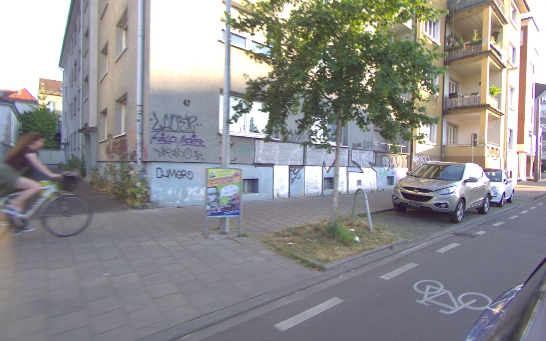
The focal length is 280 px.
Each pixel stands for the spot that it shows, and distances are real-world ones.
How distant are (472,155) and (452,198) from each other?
14573 mm

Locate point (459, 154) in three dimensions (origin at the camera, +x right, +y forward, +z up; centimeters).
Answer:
(1323, 1960, 85)

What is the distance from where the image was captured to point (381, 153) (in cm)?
1496

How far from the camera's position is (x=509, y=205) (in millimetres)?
11341

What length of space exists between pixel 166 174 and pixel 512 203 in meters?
13.7

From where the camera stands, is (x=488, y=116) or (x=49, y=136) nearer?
(x=488, y=116)

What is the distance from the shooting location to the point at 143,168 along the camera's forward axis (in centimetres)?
778

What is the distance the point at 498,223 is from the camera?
7.80m

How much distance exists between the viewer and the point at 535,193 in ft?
52.9

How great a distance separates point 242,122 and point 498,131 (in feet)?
69.7

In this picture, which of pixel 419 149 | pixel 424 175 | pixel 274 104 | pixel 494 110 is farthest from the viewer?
pixel 494 110

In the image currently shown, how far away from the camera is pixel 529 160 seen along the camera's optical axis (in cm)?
3579

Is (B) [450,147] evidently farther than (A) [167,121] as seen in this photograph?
Yes

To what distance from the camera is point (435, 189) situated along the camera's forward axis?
302 inches

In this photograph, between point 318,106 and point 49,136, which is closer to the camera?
point 318,106

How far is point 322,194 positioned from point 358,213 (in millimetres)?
3912

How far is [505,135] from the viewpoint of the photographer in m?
21.3

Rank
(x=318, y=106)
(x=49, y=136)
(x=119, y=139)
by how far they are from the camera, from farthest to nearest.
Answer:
(x=49, y=136) > (x=119, y=139) > (x=318, y=106)

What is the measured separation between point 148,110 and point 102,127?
7.81 metres

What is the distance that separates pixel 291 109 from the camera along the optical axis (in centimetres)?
669

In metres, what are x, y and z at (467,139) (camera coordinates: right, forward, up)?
(15.85, 22.53, 2.11)

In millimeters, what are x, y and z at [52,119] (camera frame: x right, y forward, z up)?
(-37780, 49250, 8014)

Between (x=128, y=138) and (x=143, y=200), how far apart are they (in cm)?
270
